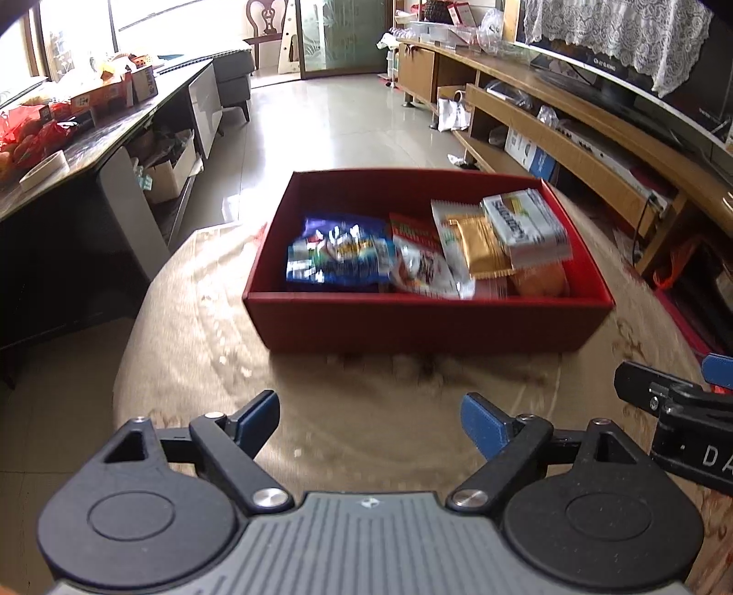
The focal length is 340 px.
[request] Give the pixel coordinates of a red box.
[reply] (426, 316)
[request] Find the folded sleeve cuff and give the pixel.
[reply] not in this picture
[request] Give the pixel coordinates of a glossy tiled floor.
[reply] (339, 124)
[request] how far away is pixel (583, 326) from the camera in this shot
(in centimeters)
[reply] 23.4 centimeters
[request] What is the distance between the camera and pixel (232, 491), in centimeters?
[reply] 6.4 centimeters
[request] Check whether the camera can see a beige patterned tablecloth.
[reply] yes
[request] Give me the depth of the blue packet @ (337, 256). (in centimeters)
[reply] 25.5 centimeters
